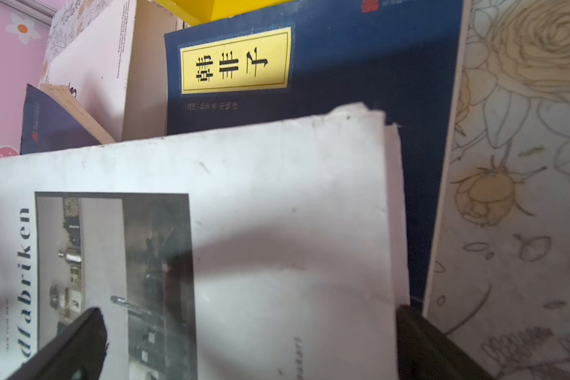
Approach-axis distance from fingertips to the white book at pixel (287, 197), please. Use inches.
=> 0.4 inches.
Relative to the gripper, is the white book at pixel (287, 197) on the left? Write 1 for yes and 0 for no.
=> 0
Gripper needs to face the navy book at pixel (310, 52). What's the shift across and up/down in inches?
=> Right by 1.3 inches; up by 2.6 inches.
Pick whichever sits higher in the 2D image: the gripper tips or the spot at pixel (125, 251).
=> The spot at pixel (125, 251).
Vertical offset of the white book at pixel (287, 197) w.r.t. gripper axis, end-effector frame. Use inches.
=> Up by 1.5 inches.
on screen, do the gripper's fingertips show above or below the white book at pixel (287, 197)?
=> Below.
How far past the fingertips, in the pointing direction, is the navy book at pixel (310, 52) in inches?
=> 3.6 inches.
